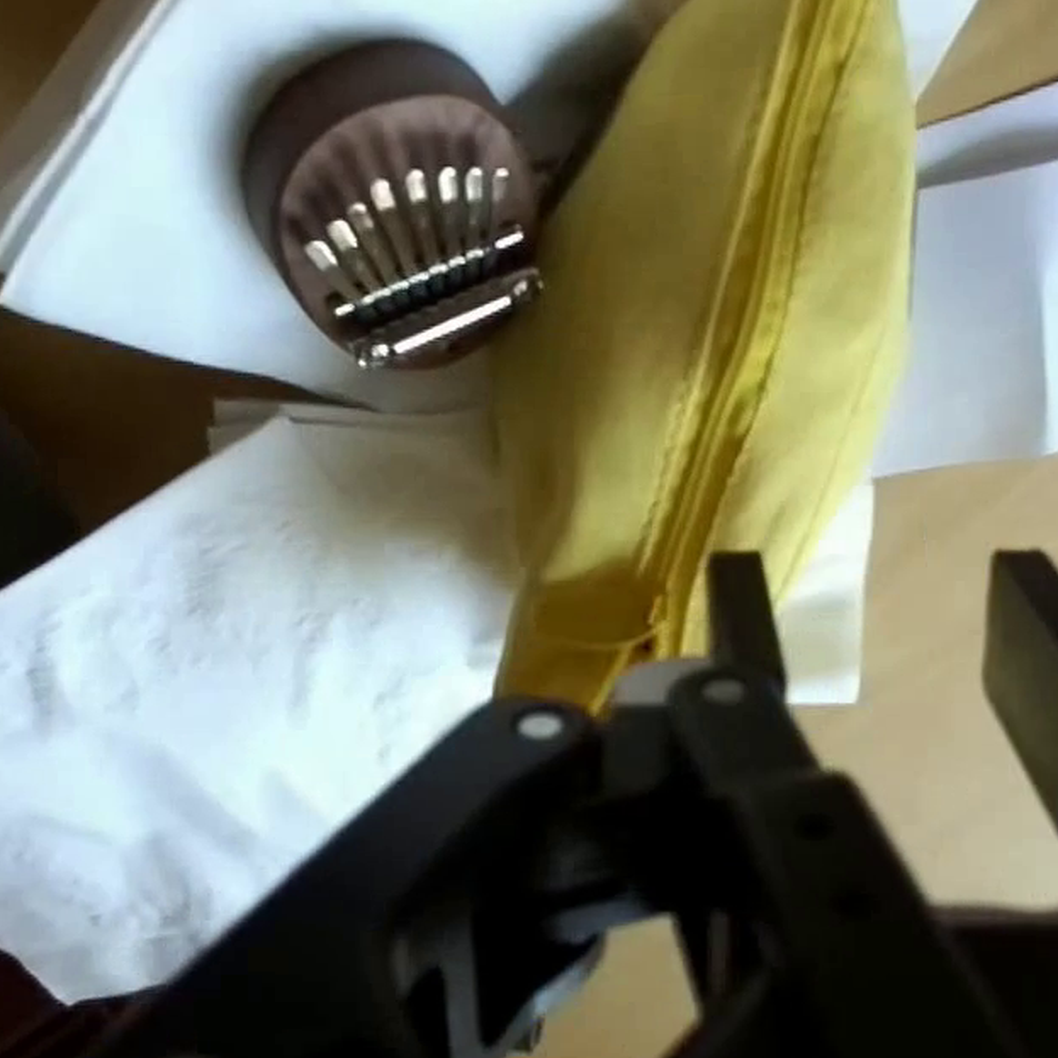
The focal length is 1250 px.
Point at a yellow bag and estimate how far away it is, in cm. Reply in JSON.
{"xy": [707, 287], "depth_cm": 23.6}
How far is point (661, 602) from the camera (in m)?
0.25
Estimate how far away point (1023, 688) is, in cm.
15.6
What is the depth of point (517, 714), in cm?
11.9
